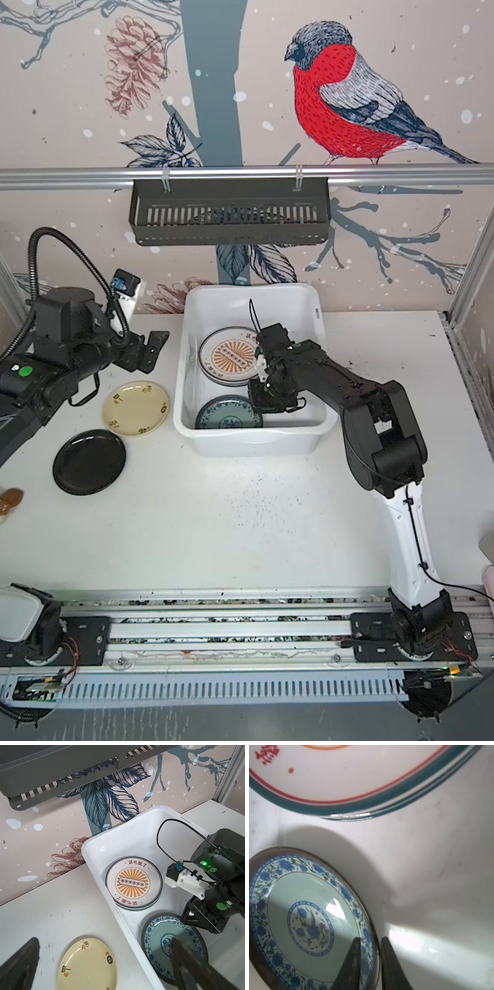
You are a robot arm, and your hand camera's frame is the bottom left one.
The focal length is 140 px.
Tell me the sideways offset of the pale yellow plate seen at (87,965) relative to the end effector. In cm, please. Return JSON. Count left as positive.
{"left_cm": 4.1}
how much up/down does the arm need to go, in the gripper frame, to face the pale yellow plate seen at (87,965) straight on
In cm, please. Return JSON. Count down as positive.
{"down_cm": 29.7}
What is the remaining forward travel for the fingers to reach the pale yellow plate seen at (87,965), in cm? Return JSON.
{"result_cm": 15.2}
